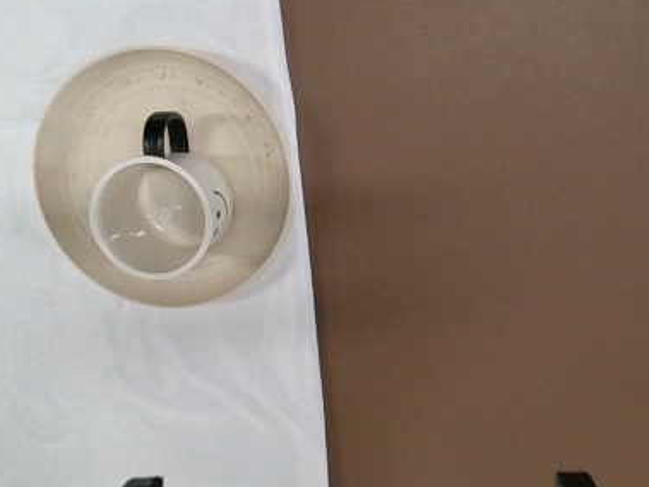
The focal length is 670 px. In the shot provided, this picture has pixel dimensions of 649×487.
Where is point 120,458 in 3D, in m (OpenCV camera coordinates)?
(-0.200, 0.214, 0.685)

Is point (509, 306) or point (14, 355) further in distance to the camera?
point (14, 355)

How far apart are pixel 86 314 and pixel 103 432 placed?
12.3 cm

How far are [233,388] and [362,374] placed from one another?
124 mm

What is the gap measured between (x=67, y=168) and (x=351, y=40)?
0.901 feet

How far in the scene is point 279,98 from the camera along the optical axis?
1.915 feet

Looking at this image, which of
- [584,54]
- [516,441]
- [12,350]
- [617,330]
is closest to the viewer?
[584,54]

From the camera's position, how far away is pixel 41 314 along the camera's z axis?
26.05 inches

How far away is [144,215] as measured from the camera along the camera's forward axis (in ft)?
2.035

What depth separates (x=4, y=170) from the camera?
63.5cm

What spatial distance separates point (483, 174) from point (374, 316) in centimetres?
16.6

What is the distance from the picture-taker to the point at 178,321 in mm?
643

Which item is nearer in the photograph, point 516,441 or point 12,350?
point 516,441

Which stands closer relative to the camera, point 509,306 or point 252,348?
point 509,306

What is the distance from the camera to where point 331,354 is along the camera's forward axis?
636 millimetres

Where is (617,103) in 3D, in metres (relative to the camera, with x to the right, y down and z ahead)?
(0.253, -0.121, 0.546)

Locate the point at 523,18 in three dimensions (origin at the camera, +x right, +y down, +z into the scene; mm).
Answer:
(168, -191, 544)

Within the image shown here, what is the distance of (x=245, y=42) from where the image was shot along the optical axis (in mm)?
577

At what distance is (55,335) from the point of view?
66.4 cm

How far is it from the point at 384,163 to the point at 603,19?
0.223 metres

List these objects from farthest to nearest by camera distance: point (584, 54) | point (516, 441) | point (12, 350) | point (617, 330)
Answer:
1. point (12, 350)
2. point (516, 441)
3. point (617, 330)
4. point (584, 54)

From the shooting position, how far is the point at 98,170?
61.5 cm

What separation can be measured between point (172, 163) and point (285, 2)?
0.573ft
